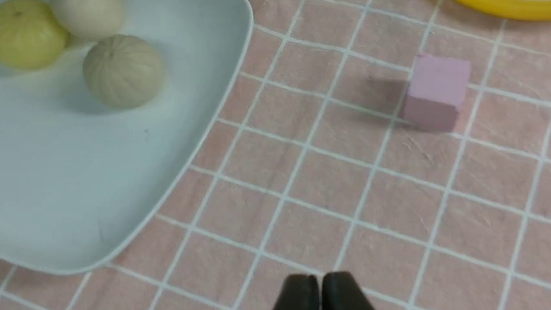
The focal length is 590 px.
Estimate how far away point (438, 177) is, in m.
0.372
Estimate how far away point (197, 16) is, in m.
0.432
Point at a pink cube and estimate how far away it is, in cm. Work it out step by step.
Location: (432, 105)
Endpoints: (426, 131), (446, 57)
Size in pixels = √((446 − 426)² + (131 − 57)²) = 77 px
True size ≈ 4.8 cm
Distance from the camera = focal length × true size / size in pixels = 590 × 4.8 / 77 = 36.8 cm
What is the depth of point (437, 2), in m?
0.432
